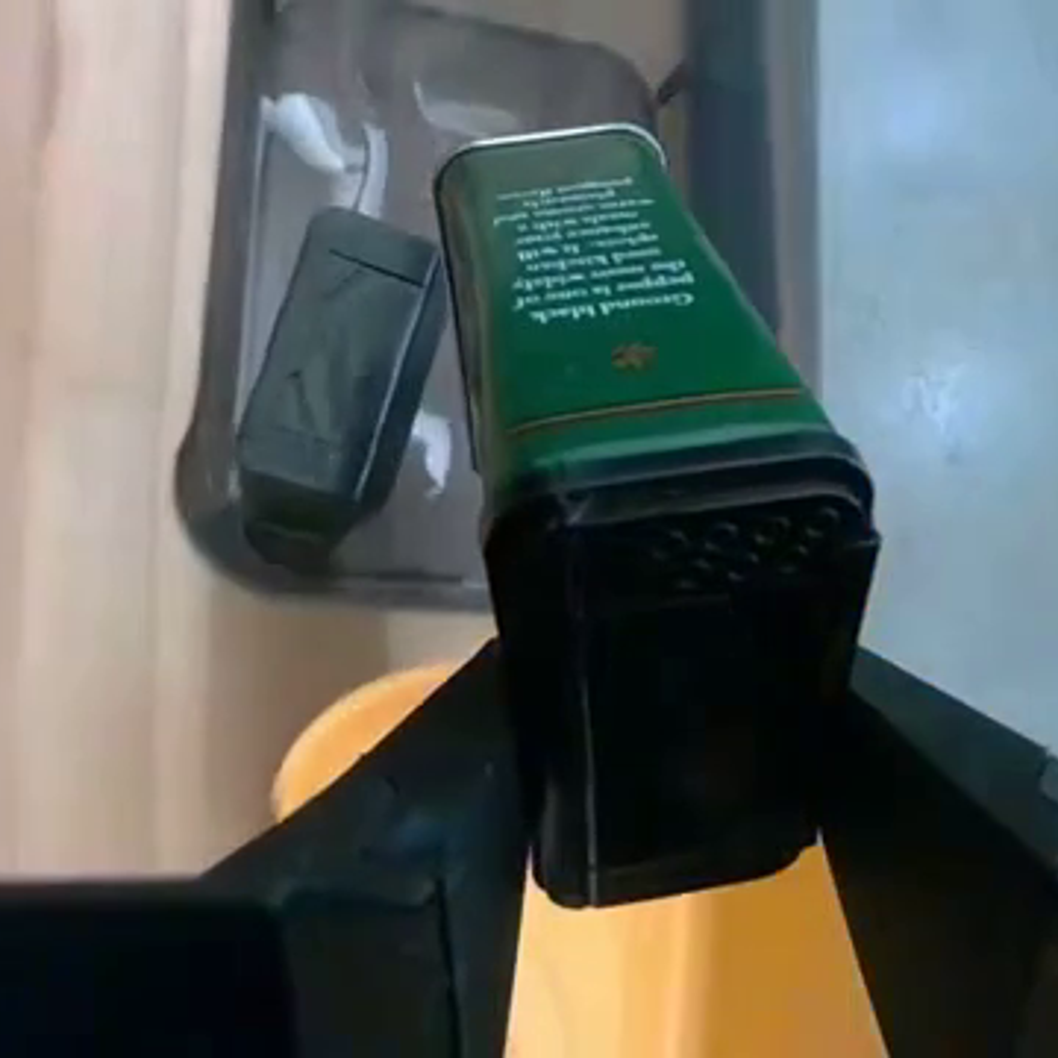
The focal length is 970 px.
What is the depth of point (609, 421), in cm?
7.8
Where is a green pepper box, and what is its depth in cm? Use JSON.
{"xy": [677, 486], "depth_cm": 7.3}
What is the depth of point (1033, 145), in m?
1.392
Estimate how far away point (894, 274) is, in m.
1.284
